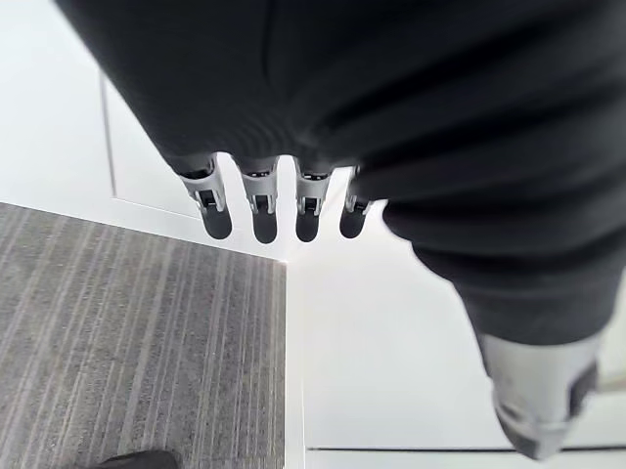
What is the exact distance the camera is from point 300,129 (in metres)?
0.07

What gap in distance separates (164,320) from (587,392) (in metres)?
0.62

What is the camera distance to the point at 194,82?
0.06 meters

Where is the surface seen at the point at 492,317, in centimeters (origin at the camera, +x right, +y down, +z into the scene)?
(4.8, 2.1, 8.2)

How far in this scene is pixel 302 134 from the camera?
0.246ft

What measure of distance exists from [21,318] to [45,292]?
0.05m

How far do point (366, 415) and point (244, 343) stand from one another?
1.073ft

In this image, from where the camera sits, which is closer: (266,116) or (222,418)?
(266,116)

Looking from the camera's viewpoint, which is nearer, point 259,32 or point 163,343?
point 259,32

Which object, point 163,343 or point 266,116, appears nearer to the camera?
point 266,116

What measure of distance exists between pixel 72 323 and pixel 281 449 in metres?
0.42

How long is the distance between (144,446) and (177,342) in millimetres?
163

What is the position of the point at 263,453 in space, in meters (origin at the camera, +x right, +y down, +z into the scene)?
(-0.096, 0.372, 0.522)

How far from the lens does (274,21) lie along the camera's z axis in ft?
0.17

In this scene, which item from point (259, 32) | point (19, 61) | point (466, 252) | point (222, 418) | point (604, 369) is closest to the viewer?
point (259, 32)

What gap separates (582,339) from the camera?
79mm

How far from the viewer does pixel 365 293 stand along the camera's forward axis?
0.41 m

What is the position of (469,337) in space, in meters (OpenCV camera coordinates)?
(0.127, 0.080, 0.248)

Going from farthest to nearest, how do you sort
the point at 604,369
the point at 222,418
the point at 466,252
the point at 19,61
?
the point at 222,418, the point at 19,61, the point at 604,369, the point at 466,252

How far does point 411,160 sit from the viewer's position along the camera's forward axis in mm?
69

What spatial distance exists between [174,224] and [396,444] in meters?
0.56

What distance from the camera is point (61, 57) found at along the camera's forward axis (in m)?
0.32

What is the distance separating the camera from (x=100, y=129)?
0.42 metres
